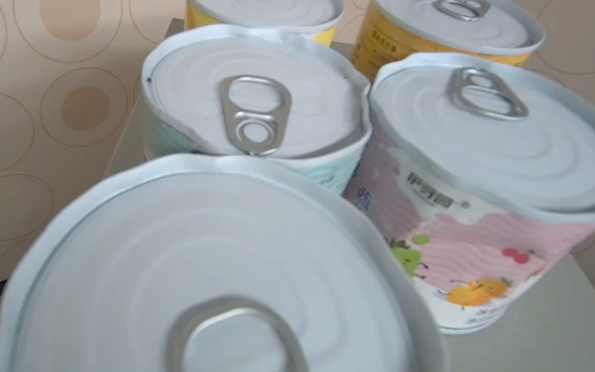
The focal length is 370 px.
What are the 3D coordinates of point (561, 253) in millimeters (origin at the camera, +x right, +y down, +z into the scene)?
(69, 17, 123)

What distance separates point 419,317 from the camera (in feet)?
0.249

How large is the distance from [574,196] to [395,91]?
0.053 metres

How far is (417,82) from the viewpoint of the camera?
143 mm

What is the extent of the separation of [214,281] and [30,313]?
0.032 m

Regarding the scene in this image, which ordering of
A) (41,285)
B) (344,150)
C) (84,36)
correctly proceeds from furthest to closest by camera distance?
1. (84,36)
2. (344,150)
3. (41,285)

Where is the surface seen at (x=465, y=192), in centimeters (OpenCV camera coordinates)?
(4.2, 0.1, 11.0)

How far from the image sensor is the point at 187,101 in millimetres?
103

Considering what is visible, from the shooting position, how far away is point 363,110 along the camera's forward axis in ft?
0.392

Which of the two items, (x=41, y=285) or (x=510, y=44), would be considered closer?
(x=41, y=285)

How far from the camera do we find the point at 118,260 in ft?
0.211

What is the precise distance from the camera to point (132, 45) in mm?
377

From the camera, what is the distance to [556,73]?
589 millimetres

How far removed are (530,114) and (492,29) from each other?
68 mm

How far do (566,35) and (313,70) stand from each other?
0.563 metres

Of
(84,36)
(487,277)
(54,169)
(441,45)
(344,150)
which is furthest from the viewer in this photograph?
(54,169)

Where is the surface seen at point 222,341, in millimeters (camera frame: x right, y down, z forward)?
(-13, 25, 62)

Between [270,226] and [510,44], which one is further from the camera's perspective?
[510,44]

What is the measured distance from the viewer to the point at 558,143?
133 mm

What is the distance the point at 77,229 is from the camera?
0.065 m

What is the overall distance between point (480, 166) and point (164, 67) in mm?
96

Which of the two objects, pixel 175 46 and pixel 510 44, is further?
pixel 510 44

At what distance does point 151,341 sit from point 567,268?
0.188 meters
